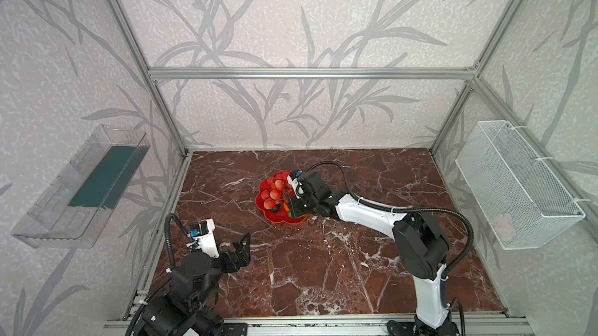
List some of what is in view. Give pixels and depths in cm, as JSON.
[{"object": "white wire mesh basket", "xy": [511, 200], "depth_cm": 81.3}]
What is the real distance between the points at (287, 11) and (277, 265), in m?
0.825
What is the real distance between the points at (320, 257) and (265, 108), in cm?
63.4
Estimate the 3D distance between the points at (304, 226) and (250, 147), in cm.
48.9
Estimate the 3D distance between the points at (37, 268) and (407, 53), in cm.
121.1
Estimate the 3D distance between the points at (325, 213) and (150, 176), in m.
0.723
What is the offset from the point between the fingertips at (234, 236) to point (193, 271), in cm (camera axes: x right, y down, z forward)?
-2.5, 1.2, -22.2
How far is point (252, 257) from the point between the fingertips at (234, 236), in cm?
23.0
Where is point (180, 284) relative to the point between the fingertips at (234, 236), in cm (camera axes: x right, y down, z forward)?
-4.9, 3.6, -22.3
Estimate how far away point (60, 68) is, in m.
0.632
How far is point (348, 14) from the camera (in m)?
0.837
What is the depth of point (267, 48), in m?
0.918
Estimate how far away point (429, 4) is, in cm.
81.7
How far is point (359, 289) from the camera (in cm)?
84.4
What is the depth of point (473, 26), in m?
0.863
